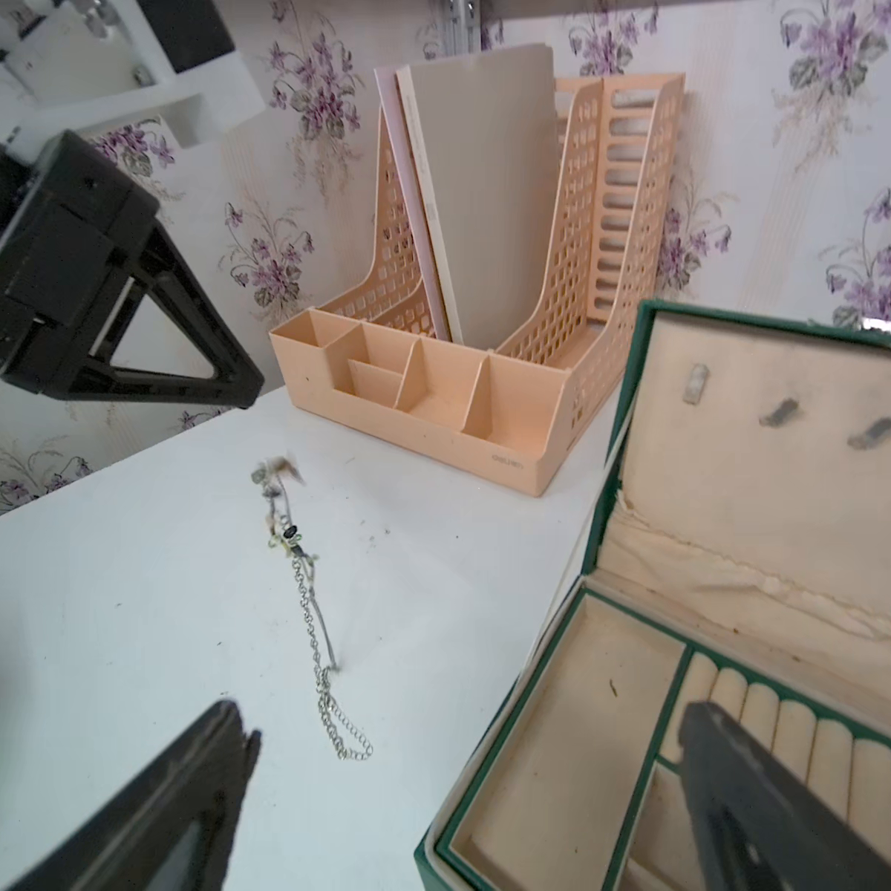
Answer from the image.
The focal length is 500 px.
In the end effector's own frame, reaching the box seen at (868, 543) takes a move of 20.9 centimetres to the right, 6.8 centimetres down and 14.5 centimetres forward.
